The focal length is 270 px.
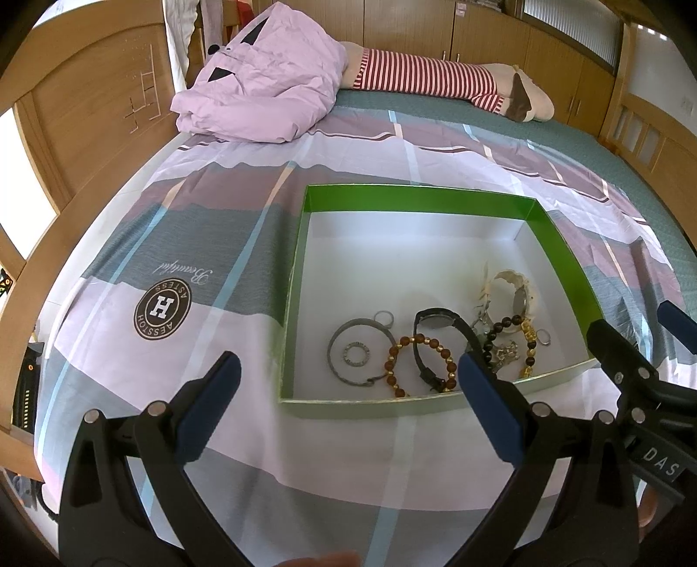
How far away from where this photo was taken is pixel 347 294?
0.858 ft

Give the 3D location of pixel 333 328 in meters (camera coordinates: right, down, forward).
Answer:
(-0.013, 0.046, 0.238)

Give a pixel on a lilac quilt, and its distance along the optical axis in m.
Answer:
(262, 83), 0.457 m

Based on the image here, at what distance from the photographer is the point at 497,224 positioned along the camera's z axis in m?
0.292

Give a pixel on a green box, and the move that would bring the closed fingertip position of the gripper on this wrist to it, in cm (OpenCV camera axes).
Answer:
[418, 199], offset (7.4, -11.7, 13.6)

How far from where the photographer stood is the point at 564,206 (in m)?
0.377

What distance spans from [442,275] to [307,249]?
0.492ft

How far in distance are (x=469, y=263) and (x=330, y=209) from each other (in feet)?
0.551

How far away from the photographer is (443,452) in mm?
169

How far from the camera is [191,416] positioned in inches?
2.46

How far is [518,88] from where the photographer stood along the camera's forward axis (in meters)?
0.646

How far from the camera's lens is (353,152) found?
447 mm

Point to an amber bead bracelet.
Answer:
[421,340]

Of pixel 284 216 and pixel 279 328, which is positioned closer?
pixel 279 328

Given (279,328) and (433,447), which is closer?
(433,447)

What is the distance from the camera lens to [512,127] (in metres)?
0.653

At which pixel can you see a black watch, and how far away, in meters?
(440, 321), 0.228 meters

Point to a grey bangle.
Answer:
(344, 345)

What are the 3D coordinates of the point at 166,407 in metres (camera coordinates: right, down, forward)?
(-0.055, 0.039, 0.060)

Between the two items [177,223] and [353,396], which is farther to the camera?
[177,223]

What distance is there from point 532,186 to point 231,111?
59.9cm

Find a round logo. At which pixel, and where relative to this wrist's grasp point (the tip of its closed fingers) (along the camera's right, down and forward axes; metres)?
(162, 305), offset (-0.209, -0.003, 0.117)

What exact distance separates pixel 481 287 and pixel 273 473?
0.877 ft
